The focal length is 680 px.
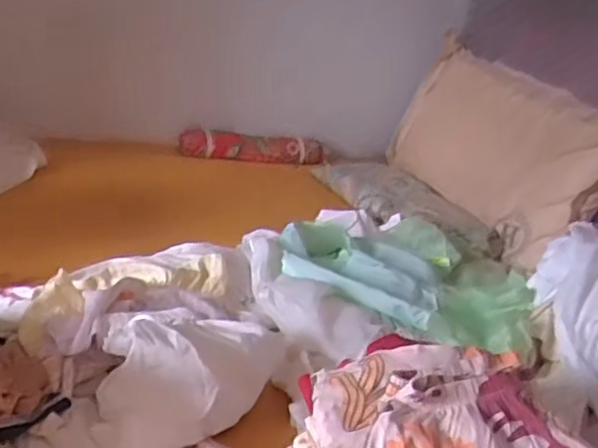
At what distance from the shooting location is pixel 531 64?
162.5 centimetres

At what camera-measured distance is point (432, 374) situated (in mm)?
695

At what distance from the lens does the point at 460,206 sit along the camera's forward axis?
1624 mm

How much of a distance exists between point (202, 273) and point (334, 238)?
29.5 cm

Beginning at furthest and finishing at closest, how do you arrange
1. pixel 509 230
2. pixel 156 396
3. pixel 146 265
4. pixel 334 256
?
pixel 509 230
pixel 334 256
pixel 146 265
pixel 156 396

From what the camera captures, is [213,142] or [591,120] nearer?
[591,120]

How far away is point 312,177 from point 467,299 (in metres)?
0.692

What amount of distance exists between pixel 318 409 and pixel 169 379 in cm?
19.0

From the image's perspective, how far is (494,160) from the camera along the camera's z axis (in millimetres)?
1563

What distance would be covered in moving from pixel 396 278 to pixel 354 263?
0.095 m

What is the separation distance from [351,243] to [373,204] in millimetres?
312

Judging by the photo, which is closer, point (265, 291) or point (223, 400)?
point (223, 400)

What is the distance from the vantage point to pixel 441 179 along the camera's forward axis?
168.3 cm

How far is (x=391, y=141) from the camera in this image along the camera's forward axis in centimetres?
193.5

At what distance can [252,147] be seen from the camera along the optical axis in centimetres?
178.6

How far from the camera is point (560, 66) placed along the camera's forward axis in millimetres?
1548

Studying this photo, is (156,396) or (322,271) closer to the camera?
(156,396)

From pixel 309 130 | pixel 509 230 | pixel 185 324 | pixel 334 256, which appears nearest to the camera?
pixel 185 324

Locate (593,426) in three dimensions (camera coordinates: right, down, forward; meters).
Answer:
(0.377, 0.260, 0.890)

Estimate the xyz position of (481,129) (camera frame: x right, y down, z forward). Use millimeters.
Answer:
(427, -222, 1619)

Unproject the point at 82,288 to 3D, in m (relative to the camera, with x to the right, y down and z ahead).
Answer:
(-0.303, 0.090, 0.933)

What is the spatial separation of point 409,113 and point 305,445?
131.2cm

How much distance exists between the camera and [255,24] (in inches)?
82.00
